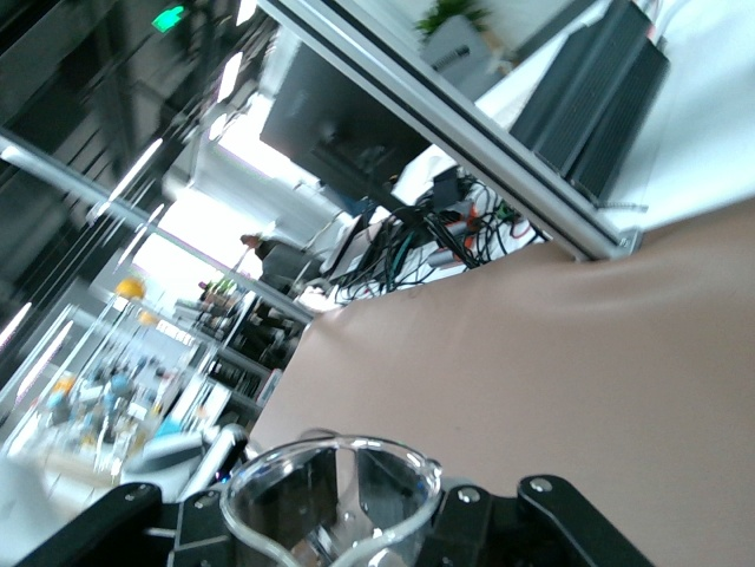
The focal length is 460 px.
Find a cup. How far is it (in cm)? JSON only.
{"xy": [339, 501], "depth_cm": 13.6}
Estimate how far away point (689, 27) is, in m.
0.640
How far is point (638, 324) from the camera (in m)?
0.422
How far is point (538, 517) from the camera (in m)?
0.097
